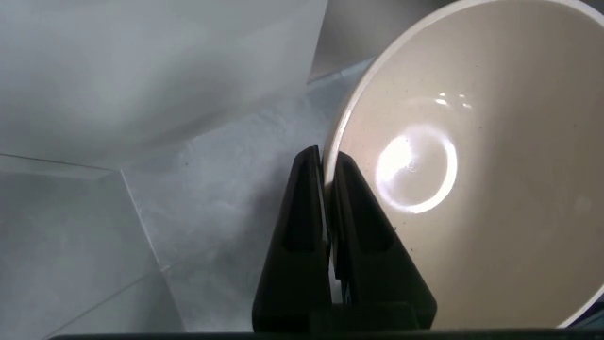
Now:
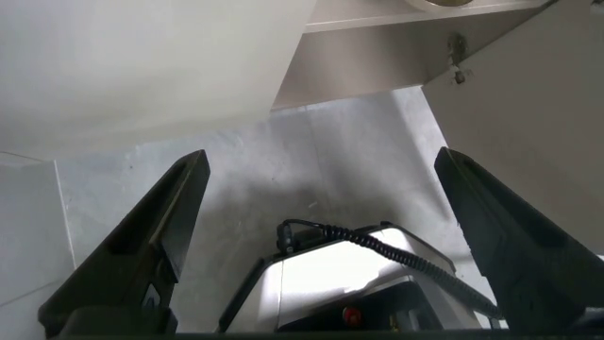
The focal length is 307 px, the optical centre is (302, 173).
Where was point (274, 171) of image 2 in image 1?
[320, 143]
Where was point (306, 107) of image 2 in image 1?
[340, 73]
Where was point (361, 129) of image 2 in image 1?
hidden
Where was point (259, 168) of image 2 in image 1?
[305, 143]
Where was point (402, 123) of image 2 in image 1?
hidden
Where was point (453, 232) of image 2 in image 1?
hidden
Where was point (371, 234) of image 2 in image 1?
hidden
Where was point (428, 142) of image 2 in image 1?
hidden
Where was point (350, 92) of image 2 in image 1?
[384, 45]
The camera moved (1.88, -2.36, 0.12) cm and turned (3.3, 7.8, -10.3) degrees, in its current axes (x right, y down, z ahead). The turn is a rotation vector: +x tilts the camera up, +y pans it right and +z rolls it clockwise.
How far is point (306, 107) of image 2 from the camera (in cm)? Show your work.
Match in image 1: (340, 73)
Lens distortion: small
Without the rotation = (340, 73) rotated by (-3.3, -7.8, 10.3) degrees = (313, 98)
Parallax in y = 98 - 107 = -9 px, too small to triangulate
Depth ≈ 71.7 cm
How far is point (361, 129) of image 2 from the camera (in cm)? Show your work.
Match in image 1: hidden, so can't triangulate
Depth ≈ 75.6 cm
